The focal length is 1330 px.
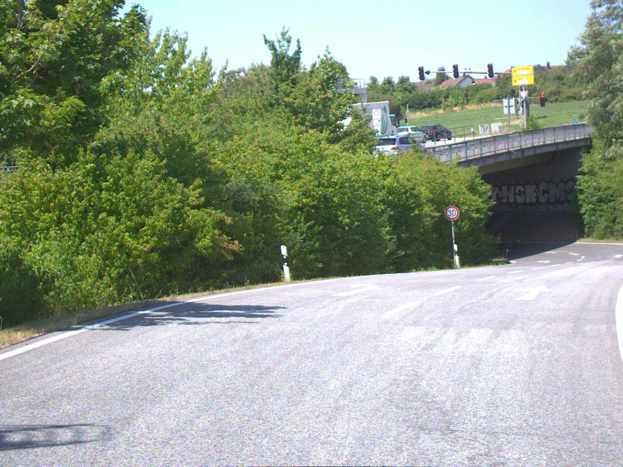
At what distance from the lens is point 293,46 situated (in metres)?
50.3

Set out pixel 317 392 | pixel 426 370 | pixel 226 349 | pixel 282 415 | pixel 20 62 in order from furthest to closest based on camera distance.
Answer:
pixel 20 62, pixel 226 349, pixel 426 370, pixel 317 392, pixel 282 415

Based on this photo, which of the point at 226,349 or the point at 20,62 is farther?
the point at 20,62

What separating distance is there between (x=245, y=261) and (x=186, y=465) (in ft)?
76.2

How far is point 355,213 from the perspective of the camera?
37.5 metres

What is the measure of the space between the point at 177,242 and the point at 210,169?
14.4 ft

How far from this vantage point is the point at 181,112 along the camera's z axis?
3572cm

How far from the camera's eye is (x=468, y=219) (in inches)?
2156

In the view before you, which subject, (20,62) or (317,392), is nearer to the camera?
(317,392)

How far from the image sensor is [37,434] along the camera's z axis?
28.3ft

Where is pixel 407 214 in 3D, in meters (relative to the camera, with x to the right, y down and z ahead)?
(3.45, -0.69, 48.14)

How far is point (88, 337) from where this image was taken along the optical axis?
47.4 feet

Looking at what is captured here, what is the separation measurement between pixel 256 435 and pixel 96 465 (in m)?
1.39

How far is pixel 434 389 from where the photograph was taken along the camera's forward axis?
11.1 m

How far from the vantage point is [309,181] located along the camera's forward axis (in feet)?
118

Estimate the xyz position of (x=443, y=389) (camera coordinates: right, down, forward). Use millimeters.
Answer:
(1101, 1293, 11123)

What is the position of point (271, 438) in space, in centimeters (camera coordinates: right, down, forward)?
(-26, 132, 870)

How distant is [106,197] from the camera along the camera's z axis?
999 inches

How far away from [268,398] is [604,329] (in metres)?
7.98

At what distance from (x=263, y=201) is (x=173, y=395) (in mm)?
20302

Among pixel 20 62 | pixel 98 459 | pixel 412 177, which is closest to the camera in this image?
pixel 98 459

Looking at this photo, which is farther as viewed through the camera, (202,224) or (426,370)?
(202,224)

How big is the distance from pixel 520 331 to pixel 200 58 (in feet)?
69.4
